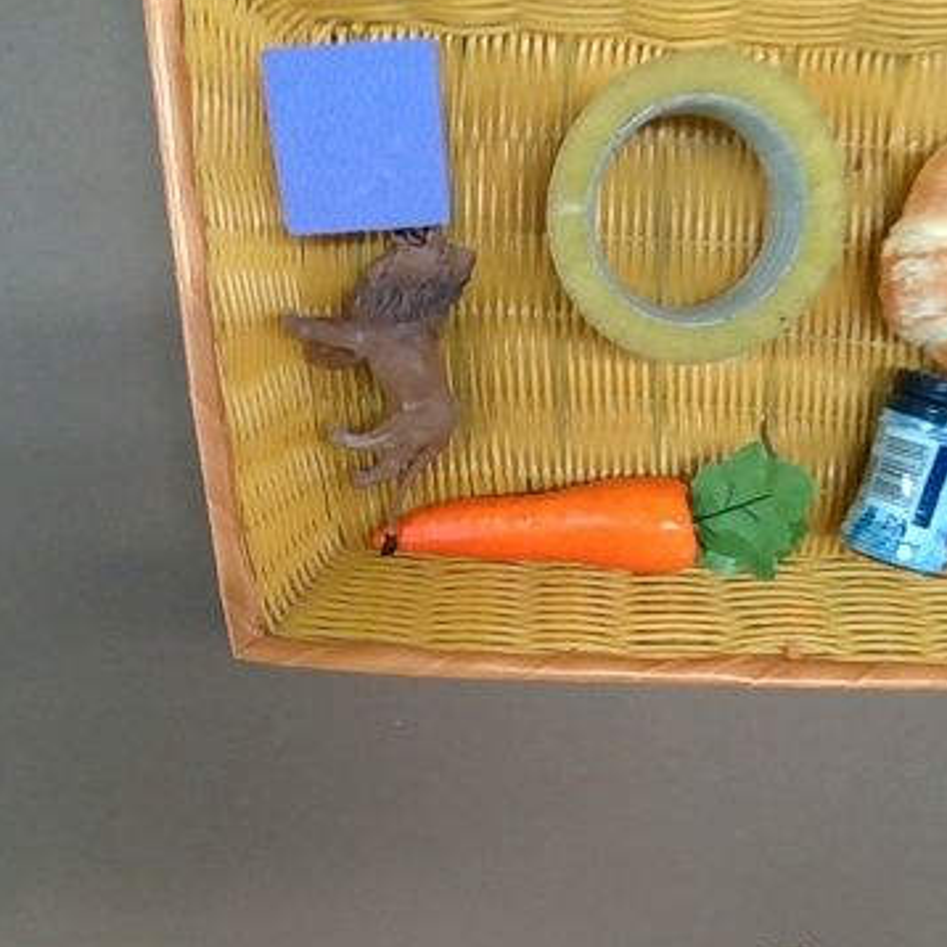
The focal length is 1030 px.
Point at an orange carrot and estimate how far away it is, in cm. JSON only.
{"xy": [620, 525], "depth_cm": 43.9}
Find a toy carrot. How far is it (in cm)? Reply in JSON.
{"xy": [739, 519], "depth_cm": 43.4}
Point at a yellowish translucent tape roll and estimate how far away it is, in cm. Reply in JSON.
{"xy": [726, 88], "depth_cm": 36.4}
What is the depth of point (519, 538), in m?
0.448
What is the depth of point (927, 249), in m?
0.389
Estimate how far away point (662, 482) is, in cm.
44.3
